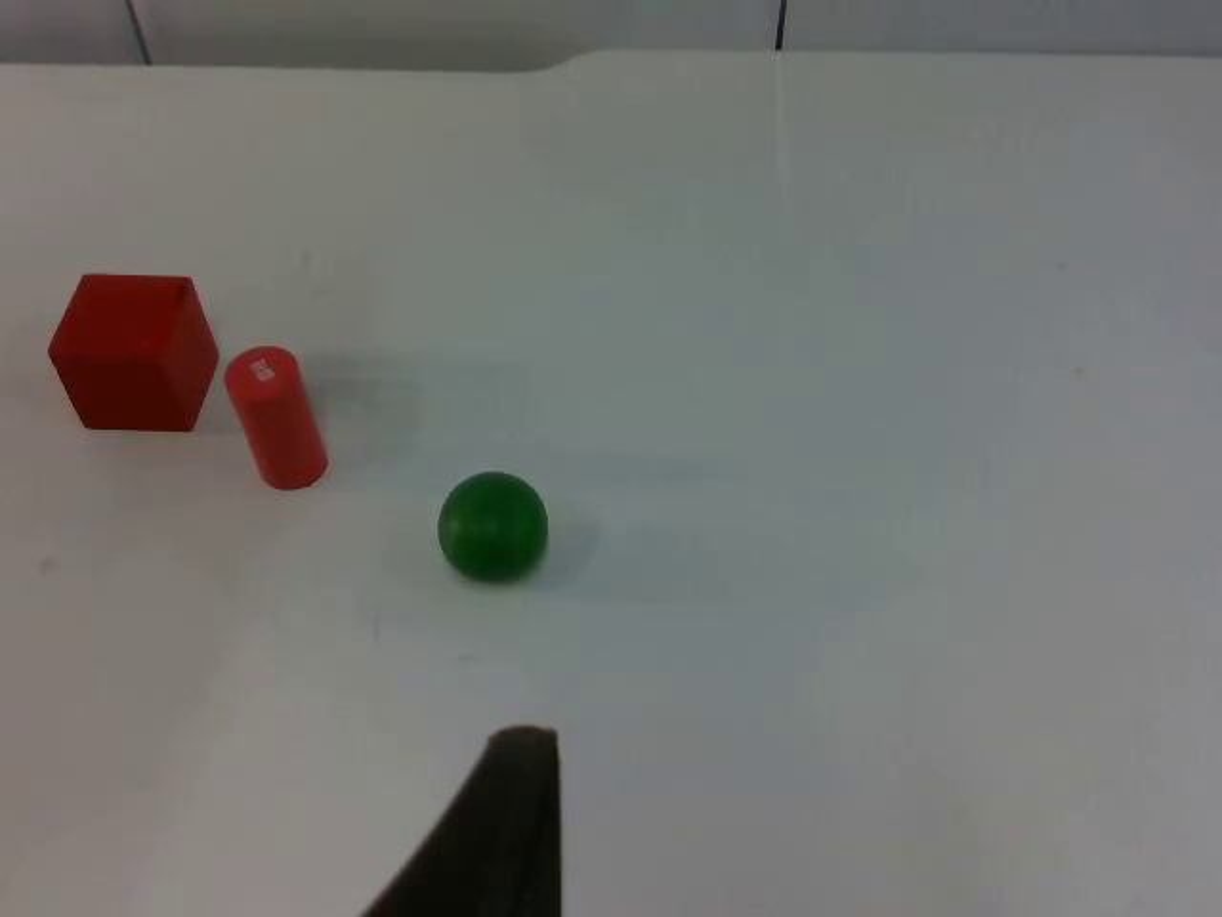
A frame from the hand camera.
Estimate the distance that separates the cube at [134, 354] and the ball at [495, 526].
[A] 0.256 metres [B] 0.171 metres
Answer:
[B] 0.171 metres
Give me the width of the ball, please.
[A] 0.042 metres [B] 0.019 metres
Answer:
[A] 0.042 metres
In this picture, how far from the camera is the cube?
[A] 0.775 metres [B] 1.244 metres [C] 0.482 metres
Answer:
[C] 0.482 metres
